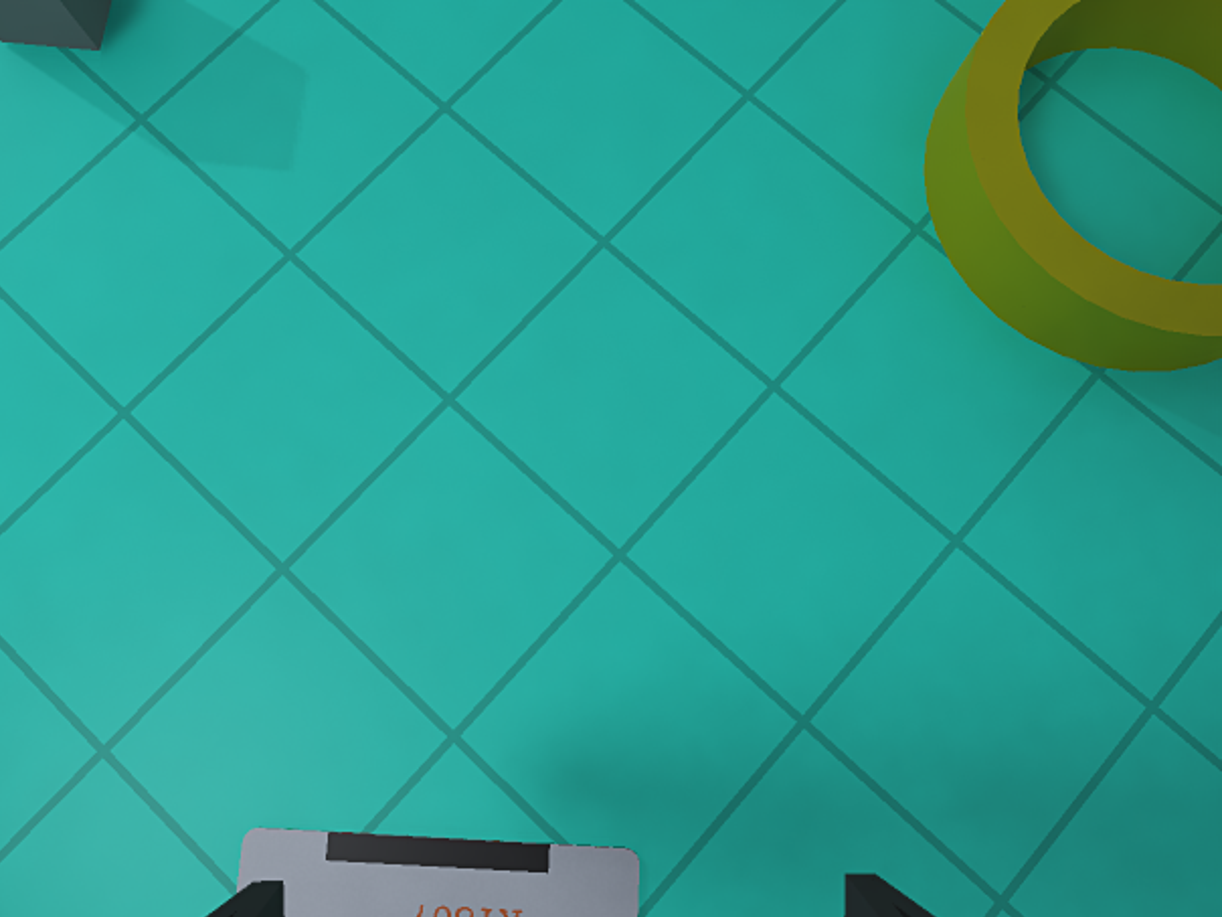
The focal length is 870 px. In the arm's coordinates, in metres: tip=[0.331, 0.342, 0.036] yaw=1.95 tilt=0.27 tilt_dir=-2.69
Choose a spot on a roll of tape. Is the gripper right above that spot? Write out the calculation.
Roll of tape: pixel (1020, 225)
Going straight down, the gripper lands at: (570, 825)
Gap right in the image ≈ 0.099 m
Gap up in the image ≈ 0.127 m
Image right, in the arm's axes = (cos(yaw), sin(yaw)) = (cos(1.95), sin(1.95)) = (-0.370, 0.929)
Image up, in the arm's axes = (-sin(yaw), cos(yaw)) = (-0.929, -0.370)
Move = gap right × image right + gap up × image up = 0.099 × (-0.370, 0.929) + 0.127 × (-0.929, -0.370) = (-0.155, 0.045) m
Target = tip + move = (0.331, 0.342) + (-0.155, 0.045) = (0.176, 0.387) m
Distance to move = √((-0.155)² + 0.045²) = 0.161 m
Lined up (within 0.02 m)? 0.161 ≥ 0.02, so no
